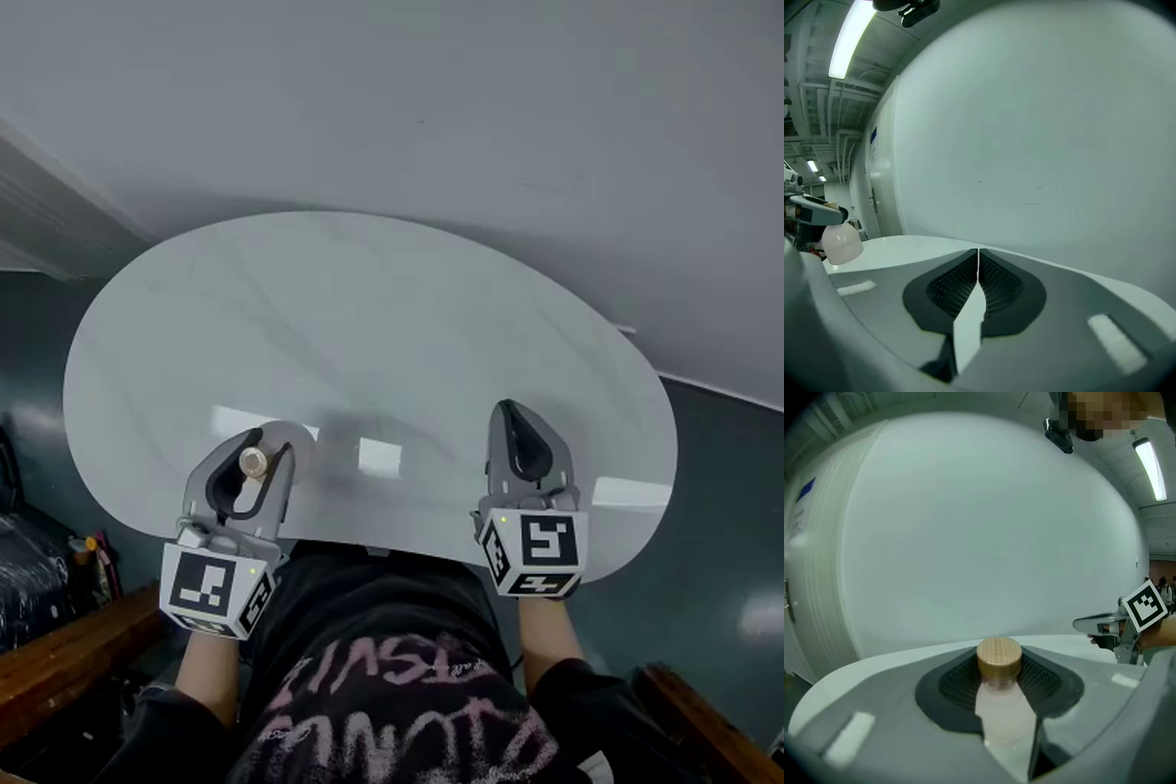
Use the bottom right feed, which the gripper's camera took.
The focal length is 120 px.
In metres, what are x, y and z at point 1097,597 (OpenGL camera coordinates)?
(0.870, -0.074, -0.607)

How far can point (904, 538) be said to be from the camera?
0.37 metres

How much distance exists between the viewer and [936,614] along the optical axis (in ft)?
1.45

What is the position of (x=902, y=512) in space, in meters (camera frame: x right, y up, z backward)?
(-0.294, 0.278, -0.352)

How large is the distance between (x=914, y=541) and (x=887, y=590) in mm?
216

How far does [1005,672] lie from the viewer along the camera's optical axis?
0.08m

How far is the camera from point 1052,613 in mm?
536

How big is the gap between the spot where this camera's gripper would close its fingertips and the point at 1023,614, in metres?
0.44

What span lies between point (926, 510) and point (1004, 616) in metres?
0.53

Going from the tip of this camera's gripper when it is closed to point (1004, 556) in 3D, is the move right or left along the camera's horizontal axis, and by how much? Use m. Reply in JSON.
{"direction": "right", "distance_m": 0.073}

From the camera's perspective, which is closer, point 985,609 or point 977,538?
point 977,538

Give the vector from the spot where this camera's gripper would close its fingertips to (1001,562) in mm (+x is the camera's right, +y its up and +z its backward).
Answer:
(64, 156, -340)

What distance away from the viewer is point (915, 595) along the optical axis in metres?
0.42

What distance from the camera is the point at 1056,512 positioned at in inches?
17.53

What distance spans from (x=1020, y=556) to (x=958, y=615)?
1.156ft

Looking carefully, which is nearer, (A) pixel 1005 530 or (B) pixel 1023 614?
(A) pixel 1005 530

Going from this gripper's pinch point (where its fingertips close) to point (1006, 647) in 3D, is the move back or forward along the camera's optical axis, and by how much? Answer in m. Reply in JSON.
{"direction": "back", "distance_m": 0.020}

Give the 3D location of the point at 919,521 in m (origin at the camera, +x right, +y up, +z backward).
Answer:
(-0.227, 0.242, -0.370)

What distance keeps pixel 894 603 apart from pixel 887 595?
0.146 ft

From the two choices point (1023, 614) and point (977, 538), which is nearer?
point (977, 538)

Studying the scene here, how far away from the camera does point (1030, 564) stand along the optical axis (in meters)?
0.47

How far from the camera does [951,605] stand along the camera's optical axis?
445 millimetres

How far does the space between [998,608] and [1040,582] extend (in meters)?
0.23

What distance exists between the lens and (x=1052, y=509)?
44.0cm

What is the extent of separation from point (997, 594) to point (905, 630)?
410 millimetres
